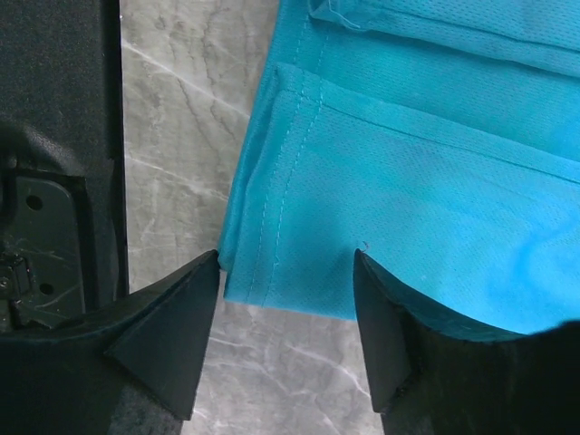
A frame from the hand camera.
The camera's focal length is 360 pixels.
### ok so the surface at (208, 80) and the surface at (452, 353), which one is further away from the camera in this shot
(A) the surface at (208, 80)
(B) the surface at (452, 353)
A

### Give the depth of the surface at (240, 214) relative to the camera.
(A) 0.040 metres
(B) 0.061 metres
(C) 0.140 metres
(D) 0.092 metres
C

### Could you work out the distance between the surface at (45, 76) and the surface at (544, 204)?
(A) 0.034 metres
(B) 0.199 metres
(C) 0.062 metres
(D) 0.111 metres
B

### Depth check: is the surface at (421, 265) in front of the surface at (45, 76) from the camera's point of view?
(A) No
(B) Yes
A

